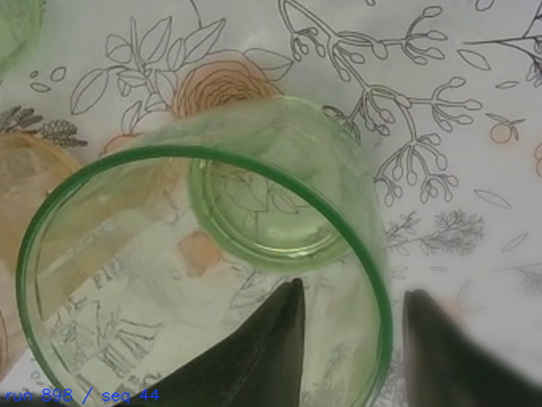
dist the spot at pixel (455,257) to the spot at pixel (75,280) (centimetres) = 12.5
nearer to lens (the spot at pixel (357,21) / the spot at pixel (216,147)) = spot at pixel (216,147)
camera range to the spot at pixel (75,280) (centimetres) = 16.9
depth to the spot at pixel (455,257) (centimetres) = 21.7
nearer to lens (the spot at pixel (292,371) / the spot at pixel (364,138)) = spot at pixel (292,371)
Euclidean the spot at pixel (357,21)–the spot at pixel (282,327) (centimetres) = 11.5
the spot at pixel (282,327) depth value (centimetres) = 11.3
